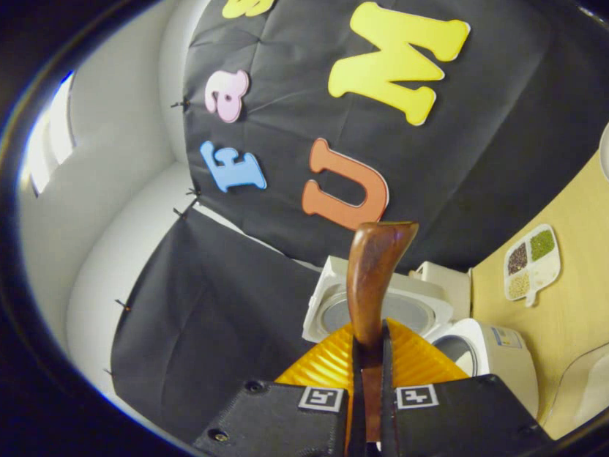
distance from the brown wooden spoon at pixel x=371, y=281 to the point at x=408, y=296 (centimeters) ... 24.4
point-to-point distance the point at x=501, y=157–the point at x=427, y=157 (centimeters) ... 19.6
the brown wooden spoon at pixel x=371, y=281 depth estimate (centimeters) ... 9.9
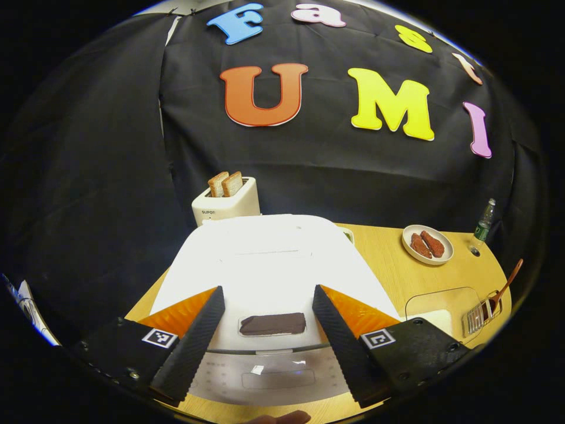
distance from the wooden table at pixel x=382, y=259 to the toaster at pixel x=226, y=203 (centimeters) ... 39.0
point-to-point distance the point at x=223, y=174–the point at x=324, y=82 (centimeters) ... 46.7
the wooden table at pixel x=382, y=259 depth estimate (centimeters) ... 39.0
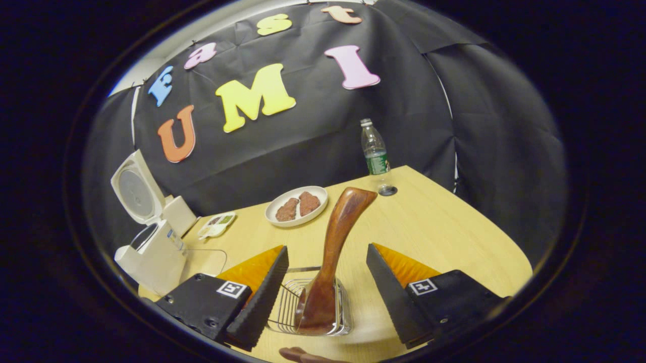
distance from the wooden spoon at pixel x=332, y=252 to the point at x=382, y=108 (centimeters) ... 68.0
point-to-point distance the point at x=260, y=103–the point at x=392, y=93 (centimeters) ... 57.7
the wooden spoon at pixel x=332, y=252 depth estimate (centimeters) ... 13.1
